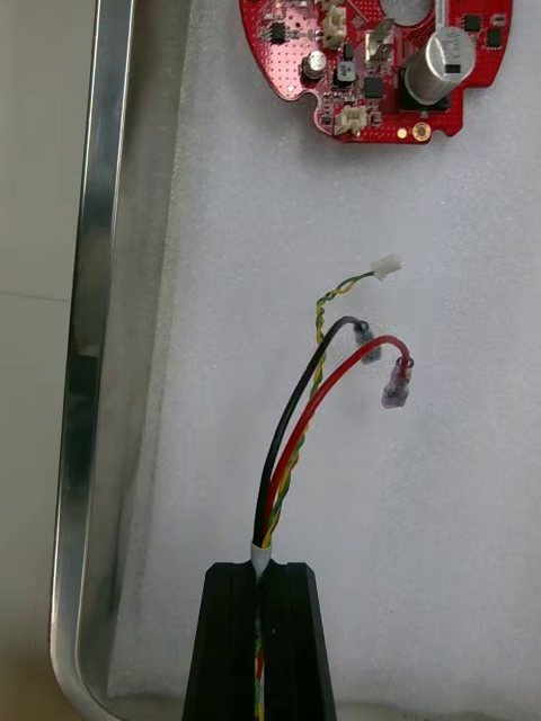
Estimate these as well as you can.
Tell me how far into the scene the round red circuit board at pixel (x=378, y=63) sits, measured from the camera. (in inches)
approx. 5.6 inches
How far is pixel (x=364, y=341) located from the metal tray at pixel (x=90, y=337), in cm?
approx. 9.4 centimetres
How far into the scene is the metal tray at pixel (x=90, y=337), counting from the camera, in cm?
approx. 14.0 centimetres
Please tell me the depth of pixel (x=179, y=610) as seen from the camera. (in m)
approx. 0.175 metres
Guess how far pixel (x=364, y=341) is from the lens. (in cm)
approx. 16.2 centimetres
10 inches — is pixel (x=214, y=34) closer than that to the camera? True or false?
true
